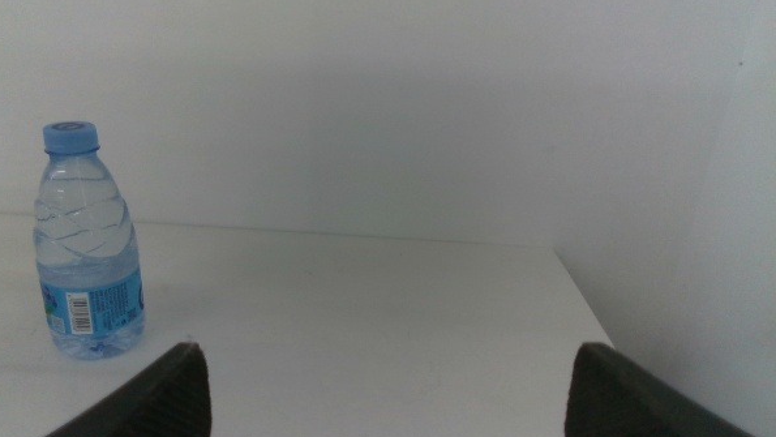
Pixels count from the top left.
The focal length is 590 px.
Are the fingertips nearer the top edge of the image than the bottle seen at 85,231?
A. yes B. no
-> B
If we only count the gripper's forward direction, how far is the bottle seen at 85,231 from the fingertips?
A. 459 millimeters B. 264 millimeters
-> B
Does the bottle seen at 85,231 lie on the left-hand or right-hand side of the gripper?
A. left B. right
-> A
